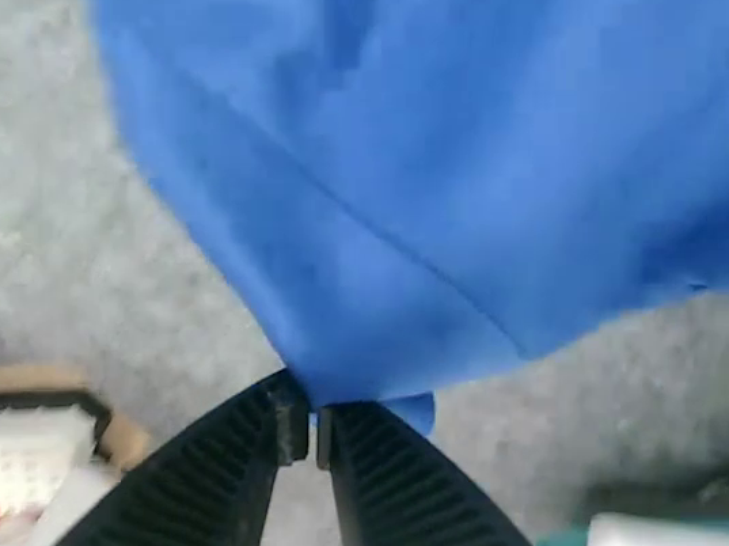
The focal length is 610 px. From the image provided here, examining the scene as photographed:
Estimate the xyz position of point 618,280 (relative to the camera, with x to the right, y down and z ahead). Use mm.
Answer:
(62, 2, 151)

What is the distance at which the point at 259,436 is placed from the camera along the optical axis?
10.7cm

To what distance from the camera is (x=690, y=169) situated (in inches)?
5.33

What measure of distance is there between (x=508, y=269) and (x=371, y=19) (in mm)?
67

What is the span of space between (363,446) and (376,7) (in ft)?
0.298

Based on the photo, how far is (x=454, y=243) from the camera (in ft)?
0.496

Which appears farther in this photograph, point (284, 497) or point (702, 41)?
point (284, 497)

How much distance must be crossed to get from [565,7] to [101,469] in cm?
20.6

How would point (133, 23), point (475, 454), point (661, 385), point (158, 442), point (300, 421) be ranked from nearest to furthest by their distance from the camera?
point (300, 421) → point (133, 23) → point (661, 385) → point (475, 454) → point (158, 442)

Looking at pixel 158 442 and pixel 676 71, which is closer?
pixel 676 71

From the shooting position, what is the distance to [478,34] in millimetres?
129

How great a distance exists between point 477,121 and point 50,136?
0.113 meters

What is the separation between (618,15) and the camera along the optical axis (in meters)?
0.122

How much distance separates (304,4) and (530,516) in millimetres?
182

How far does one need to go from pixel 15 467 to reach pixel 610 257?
0.219 m

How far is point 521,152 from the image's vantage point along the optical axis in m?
0.139

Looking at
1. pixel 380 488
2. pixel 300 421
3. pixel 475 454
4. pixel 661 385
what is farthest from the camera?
pixel 475 454

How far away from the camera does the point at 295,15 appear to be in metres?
0.137

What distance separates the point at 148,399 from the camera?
21.7 cm

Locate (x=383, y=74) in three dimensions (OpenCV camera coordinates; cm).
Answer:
(0.4, -4.5, 13.8)

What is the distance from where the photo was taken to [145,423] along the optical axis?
224 mm

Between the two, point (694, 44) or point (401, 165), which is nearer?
point (694, 44)

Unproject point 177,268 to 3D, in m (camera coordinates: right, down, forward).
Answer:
(-0.056, -0.001, 0.182)
